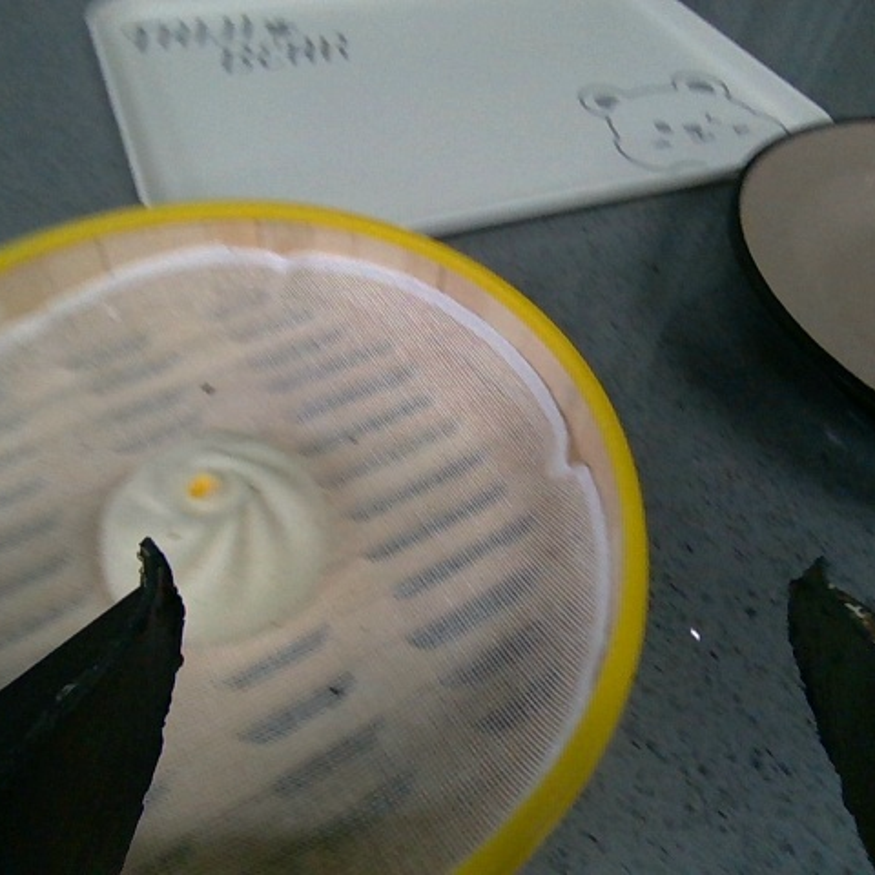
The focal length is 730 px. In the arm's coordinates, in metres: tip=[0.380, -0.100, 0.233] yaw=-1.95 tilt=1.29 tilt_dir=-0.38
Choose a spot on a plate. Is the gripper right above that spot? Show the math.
Plate: at (870, 214)
Spot straight below the gripper: (441, 806)
Gap right in the image ≈ 0.205 m
Gap up in the image ≈ 0.258 m
Image right, in the arm's axes = (cos(yaw), sin(yaw)) = (cos(-1.95), sin(-1.95)) = (-0.370, -0.929)
Image up, in the arm's axes = (-sin(yaw), cos(yaw)) = (0.929, -0.370)
Move = gap right × image right + gap up × image up = 0.205 × (-0.370, -0.929) + 0.258 × (0.929, -0.370) = (0.164, -0.286) m
Target = tip + move = (0.380, -0.100) + (0.164, -0.286) = (0.544, -0.386) m
Length of the move = √(0.164² + (-0.286)²) = 0.330 m
Lined up (within 0.02 m)? 0.330 ≥ 0.02, so no
